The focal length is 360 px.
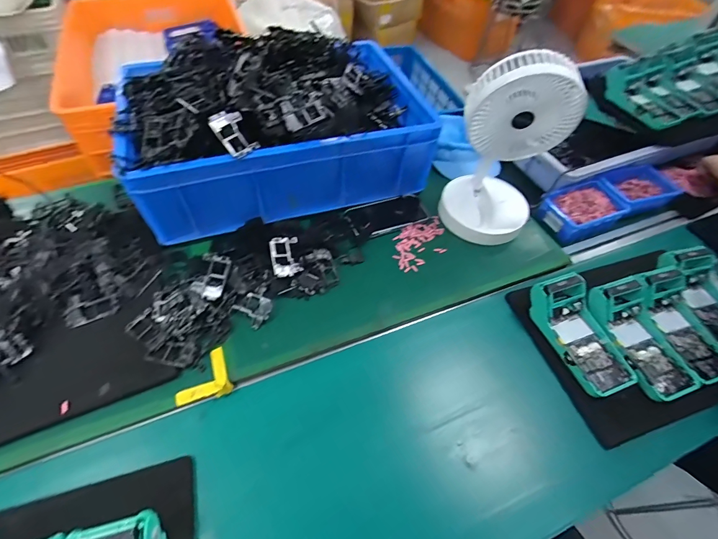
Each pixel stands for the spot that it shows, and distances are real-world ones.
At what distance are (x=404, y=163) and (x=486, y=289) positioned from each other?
0.888ft

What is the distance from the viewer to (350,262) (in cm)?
61.6

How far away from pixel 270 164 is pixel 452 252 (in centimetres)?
34.6

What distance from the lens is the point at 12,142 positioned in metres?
1.238

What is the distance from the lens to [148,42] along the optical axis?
3.920 ft

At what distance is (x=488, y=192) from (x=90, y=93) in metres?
1.059

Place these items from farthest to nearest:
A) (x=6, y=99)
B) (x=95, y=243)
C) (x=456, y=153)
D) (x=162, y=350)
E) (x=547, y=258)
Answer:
(x=6, y=99) > (x=456, y=153) > (x=547, y=258) > (x=95, y=243) > (x=162, y=350)

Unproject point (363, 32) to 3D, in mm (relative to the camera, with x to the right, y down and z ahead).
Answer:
(30, -1461, 2243)

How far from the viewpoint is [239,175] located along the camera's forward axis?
1.815 feet

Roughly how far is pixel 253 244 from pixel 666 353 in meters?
0.665

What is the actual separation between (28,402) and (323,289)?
40.4cm

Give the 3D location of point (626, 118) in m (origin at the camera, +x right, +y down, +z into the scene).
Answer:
(0.570, -0.322, 0.775)

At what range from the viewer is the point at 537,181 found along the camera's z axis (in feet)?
2.535

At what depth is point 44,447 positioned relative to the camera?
1.444ft

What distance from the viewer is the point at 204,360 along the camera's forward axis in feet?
1.662

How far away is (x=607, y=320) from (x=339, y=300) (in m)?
0.410

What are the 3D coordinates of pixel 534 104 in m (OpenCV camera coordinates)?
(0.253, -0.239, 0.524)

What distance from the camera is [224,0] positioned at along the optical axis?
1206 mm

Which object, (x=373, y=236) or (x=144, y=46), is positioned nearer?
(x=373, y=236)

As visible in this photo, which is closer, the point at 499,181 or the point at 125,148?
the point at 125,148

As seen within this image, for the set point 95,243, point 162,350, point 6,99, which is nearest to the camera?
point 162,350

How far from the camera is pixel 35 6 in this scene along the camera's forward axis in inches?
43.23

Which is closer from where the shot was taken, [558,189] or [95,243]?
[95,243]
